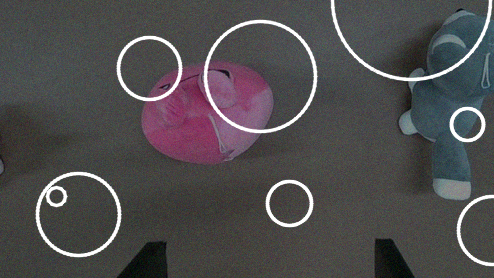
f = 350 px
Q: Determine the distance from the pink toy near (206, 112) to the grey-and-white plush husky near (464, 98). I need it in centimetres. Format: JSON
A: {"answer_cm": 34.8}
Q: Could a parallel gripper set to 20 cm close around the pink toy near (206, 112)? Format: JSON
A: {"answer": true}
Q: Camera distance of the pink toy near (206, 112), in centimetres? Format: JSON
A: {"answer_cm": 44.1}
